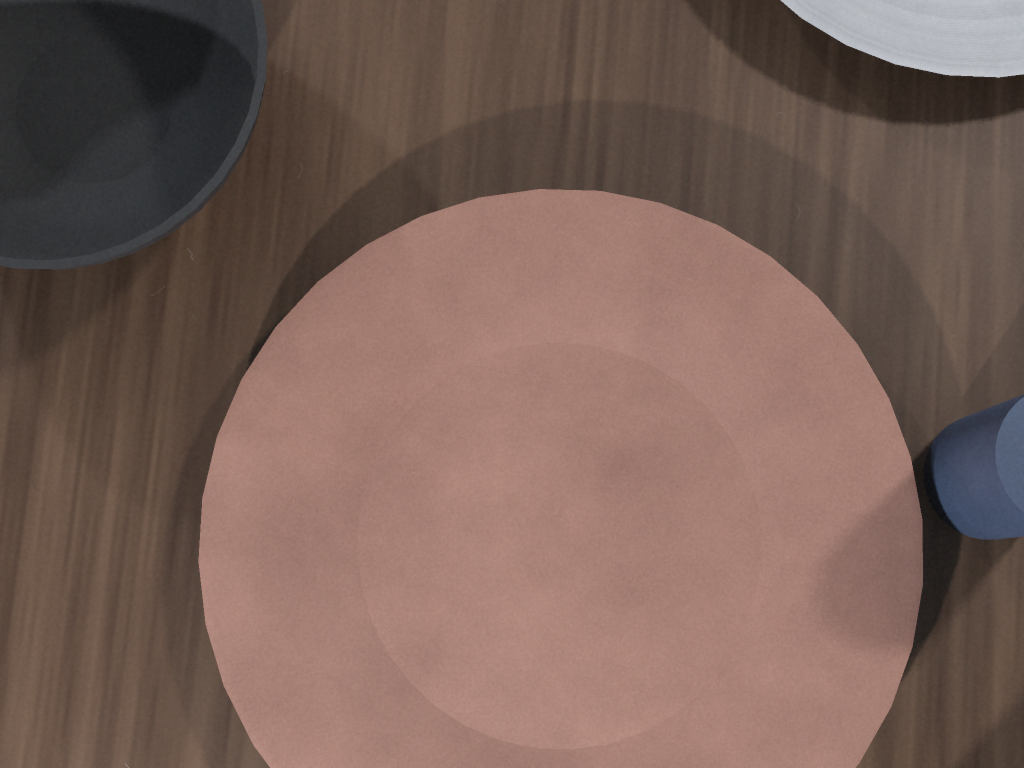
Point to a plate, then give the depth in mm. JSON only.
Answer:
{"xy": [561, 505], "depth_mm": 502}

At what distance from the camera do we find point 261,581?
488mm

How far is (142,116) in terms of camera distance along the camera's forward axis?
522 millimetres

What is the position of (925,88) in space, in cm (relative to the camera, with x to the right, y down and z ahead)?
(15.1, -10.8, 52.7)

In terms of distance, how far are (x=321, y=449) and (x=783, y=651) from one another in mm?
173

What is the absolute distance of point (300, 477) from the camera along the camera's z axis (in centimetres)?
49.6

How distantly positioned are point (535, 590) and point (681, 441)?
73mm

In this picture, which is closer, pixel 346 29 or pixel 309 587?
pixel 309 587

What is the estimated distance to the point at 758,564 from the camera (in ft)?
1.637

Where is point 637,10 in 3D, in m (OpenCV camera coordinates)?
(0.046, -0.138, 0.532)

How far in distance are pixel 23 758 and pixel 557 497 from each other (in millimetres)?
204

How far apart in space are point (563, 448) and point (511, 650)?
72mm

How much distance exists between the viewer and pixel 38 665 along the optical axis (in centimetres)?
49.8

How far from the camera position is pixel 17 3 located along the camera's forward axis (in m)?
0.520

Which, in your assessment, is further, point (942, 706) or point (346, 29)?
point (346, 29)

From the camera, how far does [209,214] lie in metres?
0.521

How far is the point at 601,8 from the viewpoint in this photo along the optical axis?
532mm
